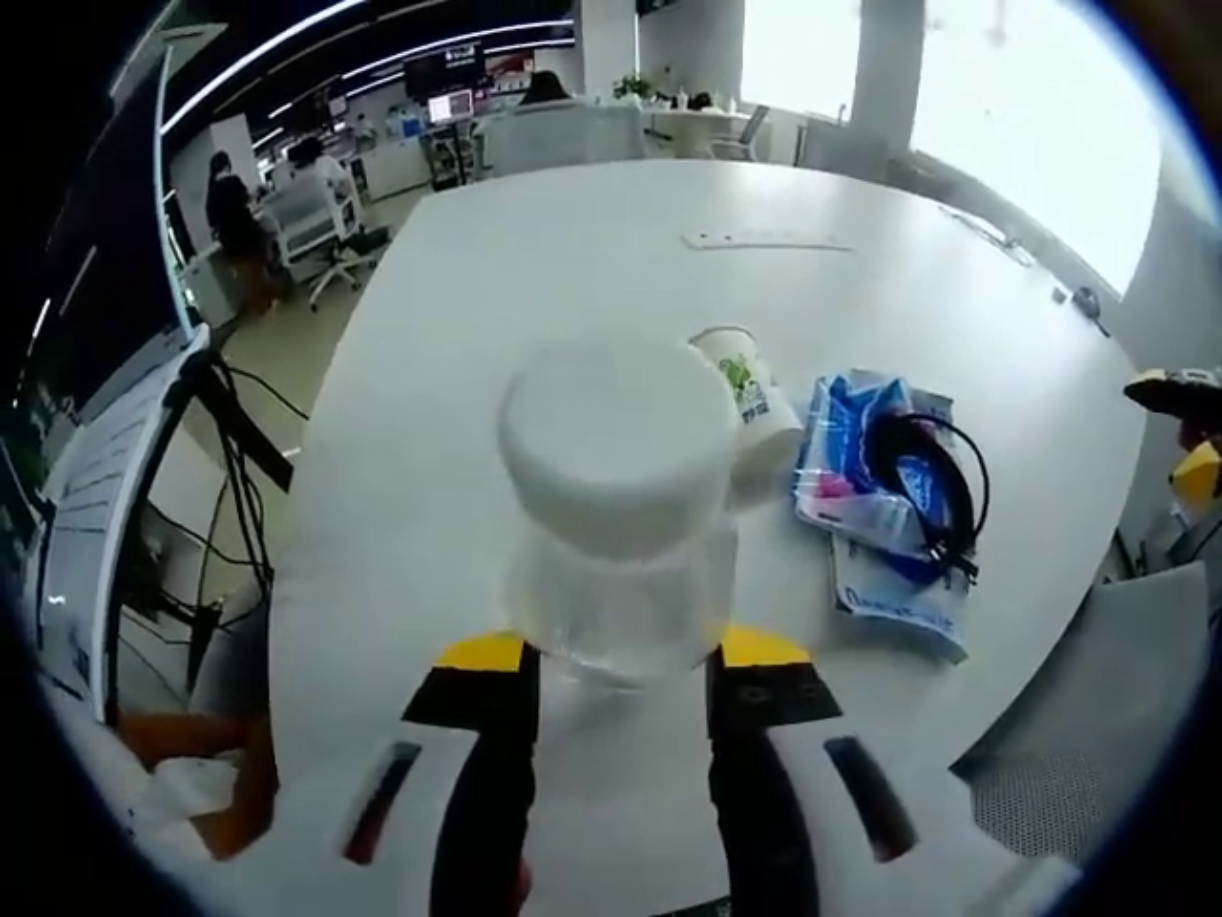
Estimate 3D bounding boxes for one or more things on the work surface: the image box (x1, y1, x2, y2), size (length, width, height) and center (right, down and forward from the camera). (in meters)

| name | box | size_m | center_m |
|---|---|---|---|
| blue plastic package | [792, 369, 951, 583] | [0.141, 0.120, 0.044] | [0.180, 0.000, 0.222] |

